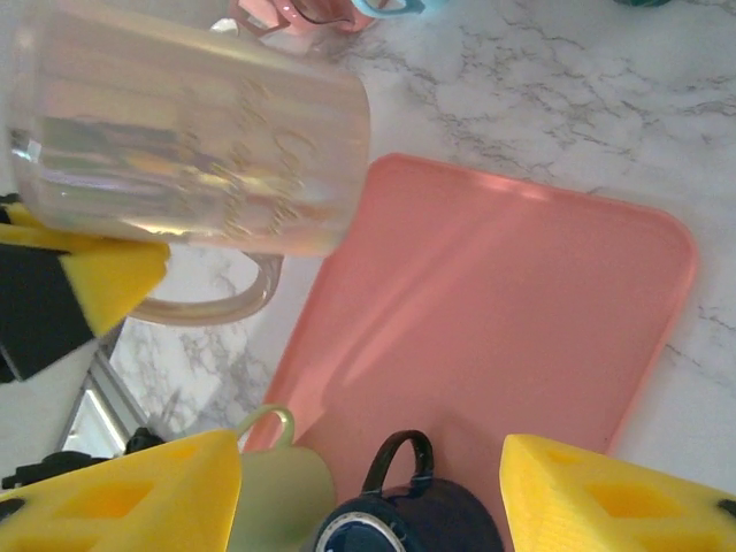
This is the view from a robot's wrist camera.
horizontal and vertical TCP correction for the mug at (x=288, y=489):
left 6.2 centimeters, down 21.1 centimeters
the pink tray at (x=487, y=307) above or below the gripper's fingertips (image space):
above
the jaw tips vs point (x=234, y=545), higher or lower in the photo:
higher
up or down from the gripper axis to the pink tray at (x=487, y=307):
down
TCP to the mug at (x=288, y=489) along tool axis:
17.1 centimeters
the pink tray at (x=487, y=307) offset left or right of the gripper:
right 8.1 centimeters
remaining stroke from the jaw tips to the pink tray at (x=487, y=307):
21.4 centimeters
